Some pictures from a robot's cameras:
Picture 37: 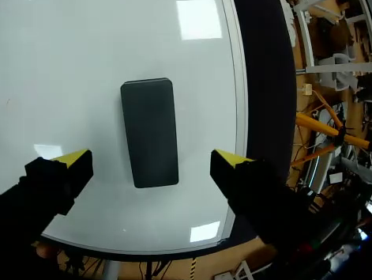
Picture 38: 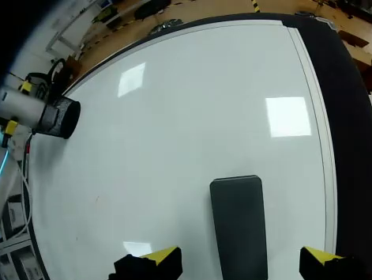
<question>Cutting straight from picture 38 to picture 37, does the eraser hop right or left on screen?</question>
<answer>Left</answer>
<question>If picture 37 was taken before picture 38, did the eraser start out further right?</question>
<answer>No</answer>
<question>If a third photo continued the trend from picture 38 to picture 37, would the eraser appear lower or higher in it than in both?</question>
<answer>Higher</answer>
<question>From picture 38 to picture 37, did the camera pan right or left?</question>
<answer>Right</answer>
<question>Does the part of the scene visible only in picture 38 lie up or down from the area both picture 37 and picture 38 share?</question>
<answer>Up</answer>
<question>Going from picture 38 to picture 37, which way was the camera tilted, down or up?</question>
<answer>Down</answer>
